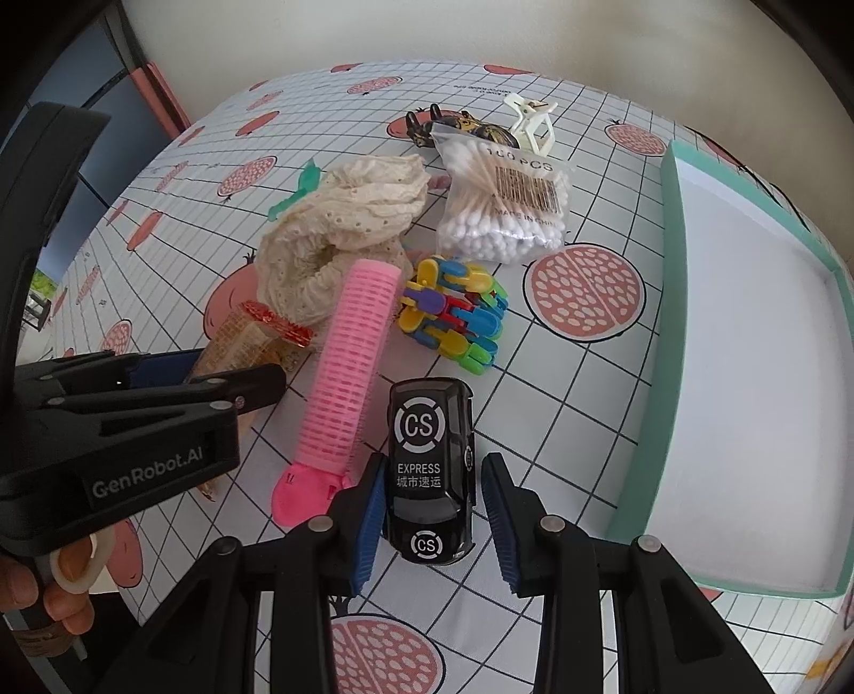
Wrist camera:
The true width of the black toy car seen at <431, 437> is 3.1 cm.
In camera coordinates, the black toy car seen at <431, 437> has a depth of 11.2 cm.
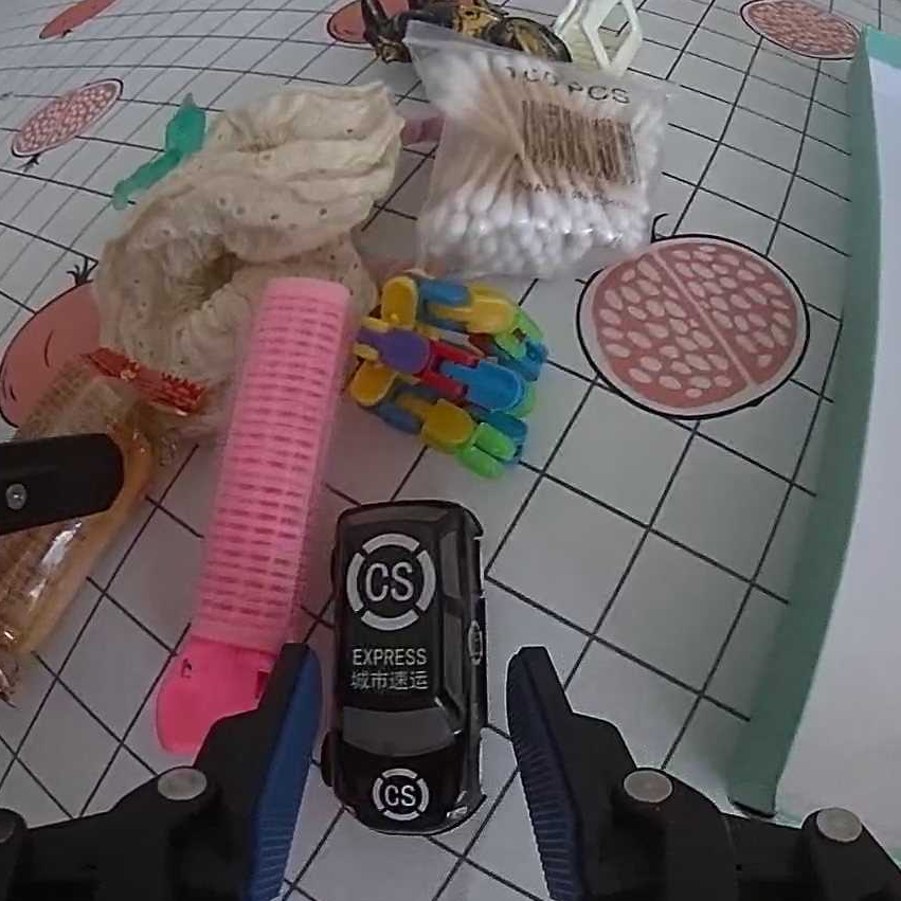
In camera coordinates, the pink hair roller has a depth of 14.4 cm.
